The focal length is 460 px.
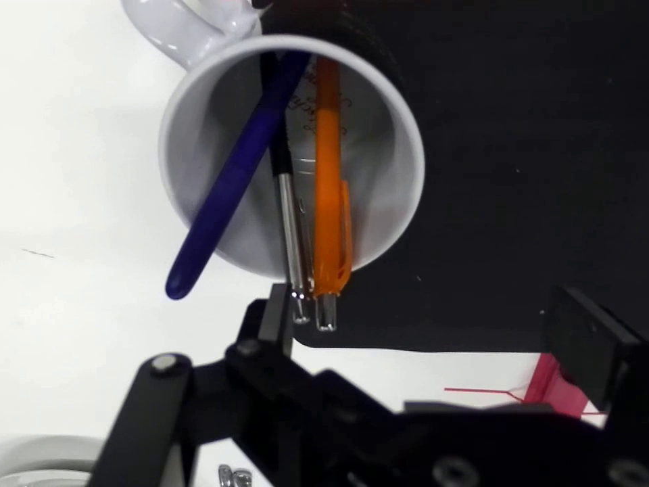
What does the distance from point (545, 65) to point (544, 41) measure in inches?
0.45

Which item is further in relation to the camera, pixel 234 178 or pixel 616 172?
pixel 616 172

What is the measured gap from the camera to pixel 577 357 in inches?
5.44

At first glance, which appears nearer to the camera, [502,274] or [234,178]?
[234,178]

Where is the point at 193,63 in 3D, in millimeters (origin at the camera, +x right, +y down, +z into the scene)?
(-42, -58, 149)

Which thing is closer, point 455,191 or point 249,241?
point 249,241

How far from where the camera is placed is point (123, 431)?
0.283 ft

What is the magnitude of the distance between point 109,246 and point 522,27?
0.27 meters

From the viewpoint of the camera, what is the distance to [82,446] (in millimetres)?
436

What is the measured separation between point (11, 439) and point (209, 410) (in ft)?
1.47

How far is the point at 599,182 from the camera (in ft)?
0.84

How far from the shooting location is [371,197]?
0.20 metres

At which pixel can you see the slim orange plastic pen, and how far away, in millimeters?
(328, 169), 178 millimeters

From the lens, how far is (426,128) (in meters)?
0.24

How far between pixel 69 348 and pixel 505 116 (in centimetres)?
34.7

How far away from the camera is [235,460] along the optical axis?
441 mm

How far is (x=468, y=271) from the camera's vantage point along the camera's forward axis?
0.30 metres

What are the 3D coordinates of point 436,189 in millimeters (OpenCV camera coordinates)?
(64, -31, 264)
